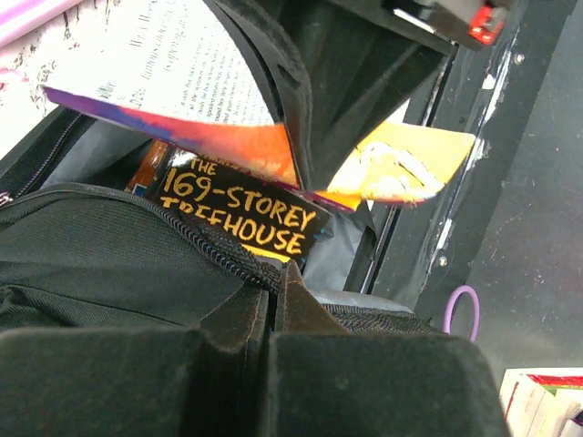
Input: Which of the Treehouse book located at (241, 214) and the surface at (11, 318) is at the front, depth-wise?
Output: The surface at (11, 318).
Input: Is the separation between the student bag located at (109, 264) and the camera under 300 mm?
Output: Yes.
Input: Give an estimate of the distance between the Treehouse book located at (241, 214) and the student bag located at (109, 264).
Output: 111 mm.
